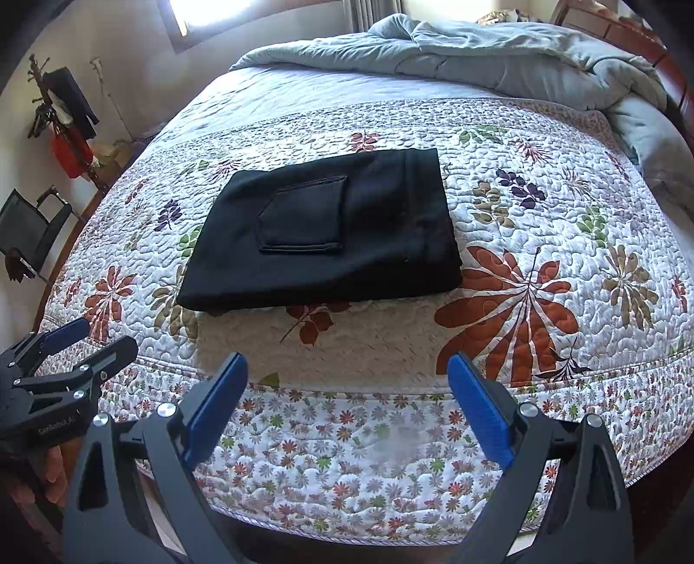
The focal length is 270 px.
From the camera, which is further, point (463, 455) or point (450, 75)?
point (450, 75)

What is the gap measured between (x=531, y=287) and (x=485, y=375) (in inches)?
4.13

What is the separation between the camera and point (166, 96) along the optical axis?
55.57 inches

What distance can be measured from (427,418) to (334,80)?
3.145 feet

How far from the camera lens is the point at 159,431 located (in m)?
0.060

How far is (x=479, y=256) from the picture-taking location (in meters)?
0.264

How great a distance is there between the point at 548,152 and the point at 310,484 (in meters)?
0.609

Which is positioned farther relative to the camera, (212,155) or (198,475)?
(212,155)

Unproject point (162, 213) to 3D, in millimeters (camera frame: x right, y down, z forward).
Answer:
(-359, -137, 410)

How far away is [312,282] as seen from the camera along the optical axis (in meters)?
0.237

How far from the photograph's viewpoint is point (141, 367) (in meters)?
0.259

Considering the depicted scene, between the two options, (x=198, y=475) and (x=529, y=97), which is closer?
(x=198, y=475)

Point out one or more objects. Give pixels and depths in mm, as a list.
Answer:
- pants (329, 234): 252 mm

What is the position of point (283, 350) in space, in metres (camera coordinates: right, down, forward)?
(-0.065, 0.065, 0.254)

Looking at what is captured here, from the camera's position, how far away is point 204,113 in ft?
2.455

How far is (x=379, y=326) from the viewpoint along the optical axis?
0.251m

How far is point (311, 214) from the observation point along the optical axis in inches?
10.48

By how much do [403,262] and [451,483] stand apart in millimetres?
198
